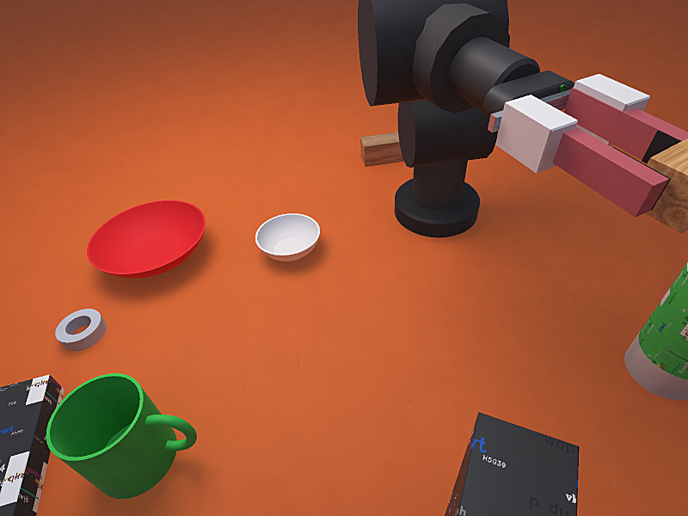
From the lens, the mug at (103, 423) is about 44.6 cm away.
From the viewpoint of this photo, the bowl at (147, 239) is 71.2 cm away.
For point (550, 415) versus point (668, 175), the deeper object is point (550, 415).
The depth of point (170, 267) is 62.1 cm.
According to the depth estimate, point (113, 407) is 44.6 cm from the camera.
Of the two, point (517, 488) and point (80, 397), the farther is point (80, 397).
